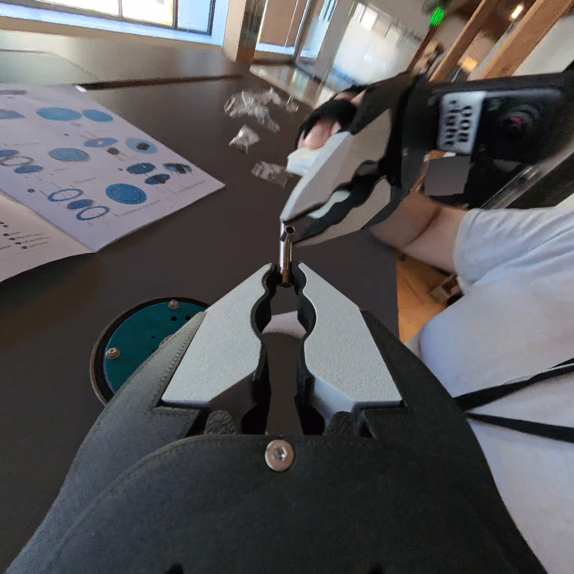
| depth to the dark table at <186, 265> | 10 in |
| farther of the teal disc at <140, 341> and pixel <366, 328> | the teal disc at <140, 341> |
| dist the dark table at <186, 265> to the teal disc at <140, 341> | 4 in |
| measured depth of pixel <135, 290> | 8 in |
